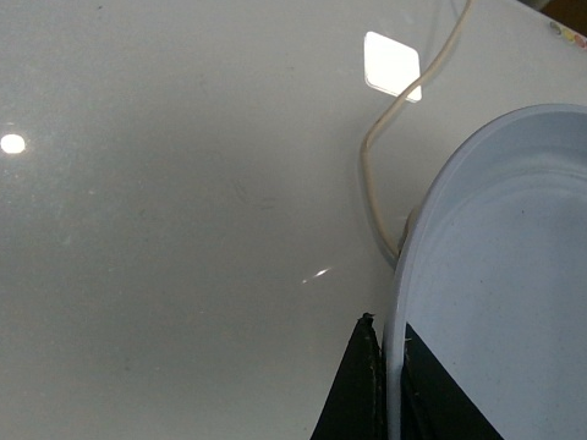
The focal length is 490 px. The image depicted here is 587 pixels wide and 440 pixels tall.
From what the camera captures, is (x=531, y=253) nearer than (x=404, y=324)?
No

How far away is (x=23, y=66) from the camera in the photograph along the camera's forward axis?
1.105ft

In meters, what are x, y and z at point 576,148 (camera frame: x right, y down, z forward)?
(0.092, -0.023, 0.152)

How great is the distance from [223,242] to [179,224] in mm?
33

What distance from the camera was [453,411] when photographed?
0.236 ft

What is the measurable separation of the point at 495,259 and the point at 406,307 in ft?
0.187

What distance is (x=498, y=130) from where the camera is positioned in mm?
121

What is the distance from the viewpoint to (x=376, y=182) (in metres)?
0.429

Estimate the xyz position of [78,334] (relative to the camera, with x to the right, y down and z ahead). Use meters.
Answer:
(-0.124, 0.066, 0.290)

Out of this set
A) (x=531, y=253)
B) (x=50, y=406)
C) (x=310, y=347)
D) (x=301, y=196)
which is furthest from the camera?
(x=301, y=196)

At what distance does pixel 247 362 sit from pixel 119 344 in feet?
0.266

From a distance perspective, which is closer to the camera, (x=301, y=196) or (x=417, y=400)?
(x=417, y=400)

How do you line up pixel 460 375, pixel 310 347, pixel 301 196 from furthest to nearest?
pixel 301 196 > pixel 310 347 > pixel 460 375

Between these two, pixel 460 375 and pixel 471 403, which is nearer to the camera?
pixel 471 403

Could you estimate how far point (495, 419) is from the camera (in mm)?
117

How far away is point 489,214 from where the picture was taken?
0.462ft

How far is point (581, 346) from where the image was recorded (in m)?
0.136

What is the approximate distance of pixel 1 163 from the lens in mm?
308

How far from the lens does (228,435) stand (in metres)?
0.305

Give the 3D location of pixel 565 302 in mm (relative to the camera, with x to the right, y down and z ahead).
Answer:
(81, 25, 141)

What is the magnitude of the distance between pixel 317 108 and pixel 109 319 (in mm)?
246

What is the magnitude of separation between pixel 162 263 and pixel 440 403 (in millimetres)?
274

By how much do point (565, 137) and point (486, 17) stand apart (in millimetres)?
556
